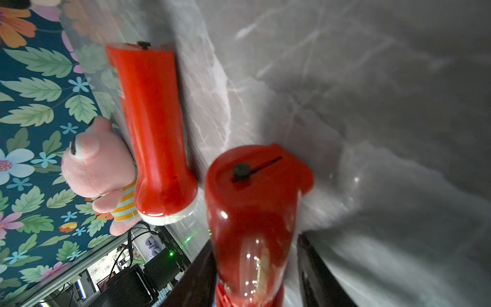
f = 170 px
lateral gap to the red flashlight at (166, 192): Left: 0.065 metres.
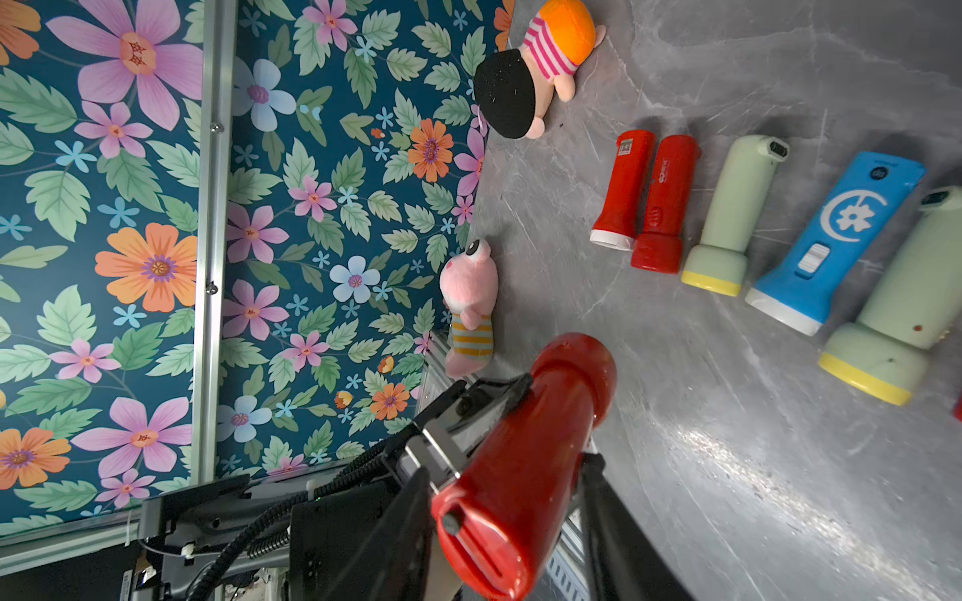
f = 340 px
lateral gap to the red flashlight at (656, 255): Right: 0.147 metres.
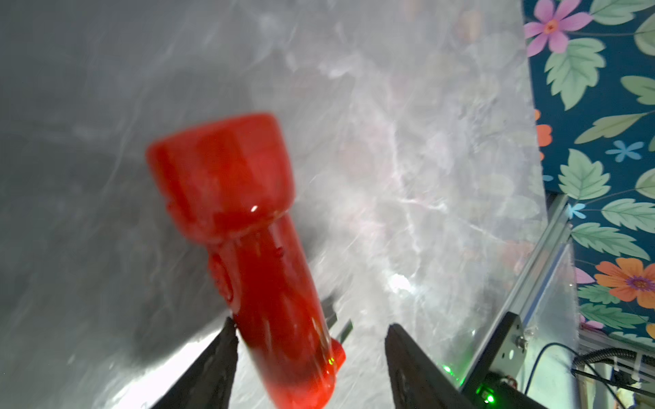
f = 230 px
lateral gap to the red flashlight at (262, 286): Left: 0.019 metres.
